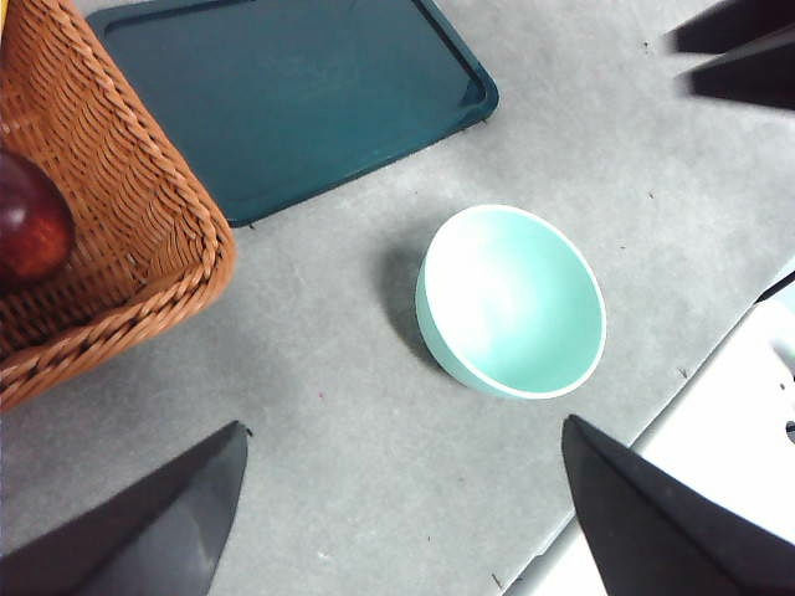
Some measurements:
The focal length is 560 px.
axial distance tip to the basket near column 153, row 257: 6.7 in
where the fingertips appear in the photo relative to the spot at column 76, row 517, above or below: above
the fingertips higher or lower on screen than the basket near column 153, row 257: lower
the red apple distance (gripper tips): 8.0 in
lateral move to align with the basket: 5.1 in to the left
